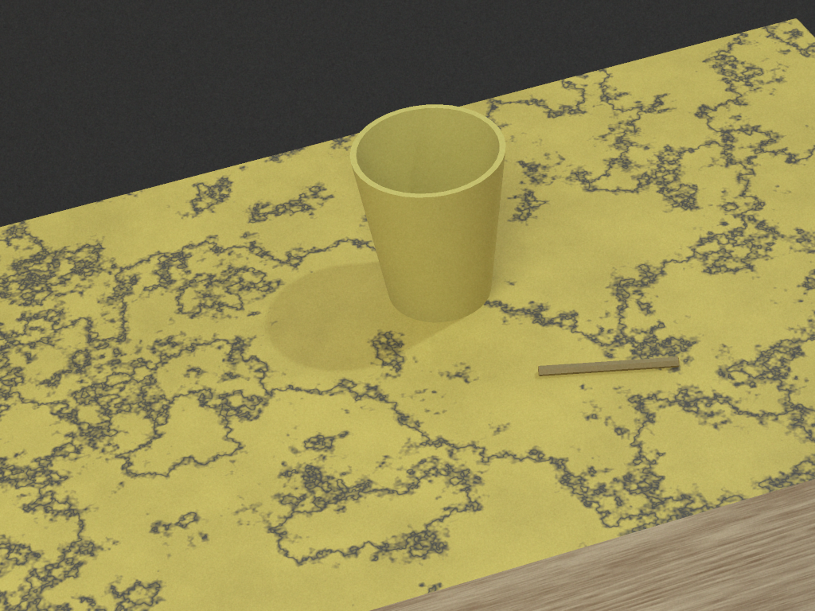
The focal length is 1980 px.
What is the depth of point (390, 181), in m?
1.00
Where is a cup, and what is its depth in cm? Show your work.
Position in the image: (434, 228)
Edge pixels: (427, 105), (427, 321)
Span in the image = 321 - 105 = 216 px
True span ≈ 10.8 cm
Distance = focal length * true span / span in the image = 1980 * 10.8 / 216 = 99.0 cm
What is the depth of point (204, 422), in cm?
95.2
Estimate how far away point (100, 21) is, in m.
2.99
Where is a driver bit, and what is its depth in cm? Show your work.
Position in the image: (608, 366)
Edge pixels: (538, 371), (678, 361)
Span in the image = sqrt((678 - 538)^2 + (371 - 361)^2) = 140 px
True span ≈ 6.8 cm
Distance = focal length * true span / span in the image = 1980 * 6.8 / 140 = 96.2 cm
